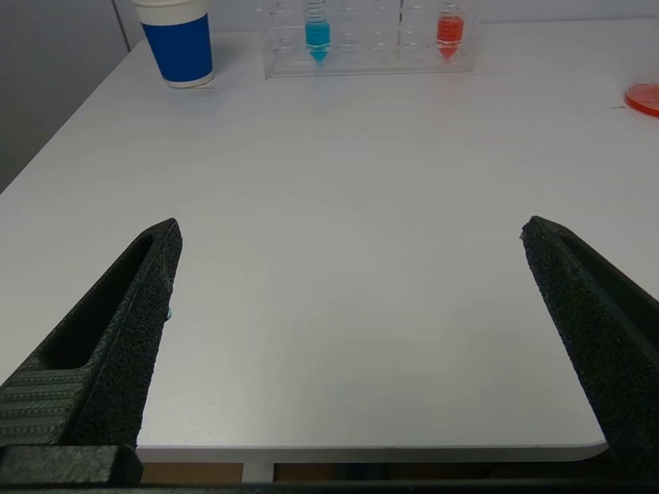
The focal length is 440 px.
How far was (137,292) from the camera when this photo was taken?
9.2 centimetres

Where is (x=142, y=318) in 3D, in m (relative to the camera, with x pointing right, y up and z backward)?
(-0.040, -0.015, -0.093)

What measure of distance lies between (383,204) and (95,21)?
60.5 cm

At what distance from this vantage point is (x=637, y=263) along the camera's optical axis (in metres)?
0.28

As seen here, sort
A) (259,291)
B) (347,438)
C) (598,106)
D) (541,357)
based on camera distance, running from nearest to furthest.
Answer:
(347,438) < (541,357) < (259,291) < (598,106)

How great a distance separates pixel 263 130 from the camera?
0.42 metres

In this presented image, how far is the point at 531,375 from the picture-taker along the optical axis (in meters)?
0.23

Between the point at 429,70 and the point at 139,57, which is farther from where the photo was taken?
the point at 139,57

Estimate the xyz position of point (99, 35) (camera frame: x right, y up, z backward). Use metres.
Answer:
(-0.362, 0.333, -0.681)

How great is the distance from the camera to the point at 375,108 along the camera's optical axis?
445mm

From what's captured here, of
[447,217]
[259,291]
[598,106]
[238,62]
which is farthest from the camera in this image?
[238,62]

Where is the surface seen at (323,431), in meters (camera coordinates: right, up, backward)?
(-0.003, -0.089, -0.214)

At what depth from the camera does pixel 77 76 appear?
73.5 centimetres

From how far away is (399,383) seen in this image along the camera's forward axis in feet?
0.76

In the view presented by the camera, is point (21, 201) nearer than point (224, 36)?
Yes

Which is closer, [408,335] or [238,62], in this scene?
[408,335]

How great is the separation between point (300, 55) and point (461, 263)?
0.35 meters

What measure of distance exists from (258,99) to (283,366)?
0.32m

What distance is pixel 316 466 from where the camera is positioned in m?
0.22

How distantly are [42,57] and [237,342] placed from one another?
723 millimetres

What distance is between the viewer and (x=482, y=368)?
235mm

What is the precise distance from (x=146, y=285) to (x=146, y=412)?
0.516 feet

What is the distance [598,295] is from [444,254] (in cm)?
20.6
